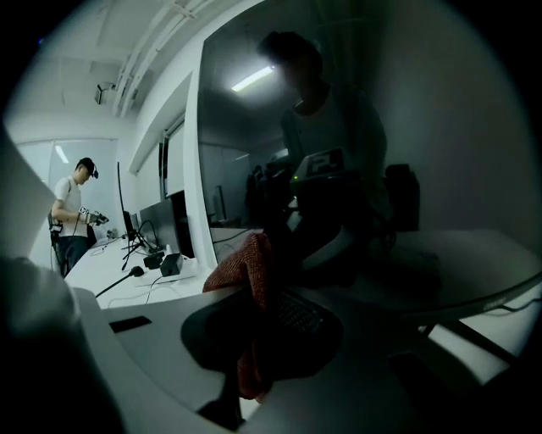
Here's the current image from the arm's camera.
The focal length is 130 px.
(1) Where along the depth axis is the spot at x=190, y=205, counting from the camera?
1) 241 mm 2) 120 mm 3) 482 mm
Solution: 3
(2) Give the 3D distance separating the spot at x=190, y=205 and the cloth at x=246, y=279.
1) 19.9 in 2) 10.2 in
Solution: 1
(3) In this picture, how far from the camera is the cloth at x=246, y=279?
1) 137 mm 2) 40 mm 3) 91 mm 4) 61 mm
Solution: 3
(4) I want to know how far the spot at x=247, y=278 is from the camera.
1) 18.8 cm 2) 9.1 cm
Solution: 2
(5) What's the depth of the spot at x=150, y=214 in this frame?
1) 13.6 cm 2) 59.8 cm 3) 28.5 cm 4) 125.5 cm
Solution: 2
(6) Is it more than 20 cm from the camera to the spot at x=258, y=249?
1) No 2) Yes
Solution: 1
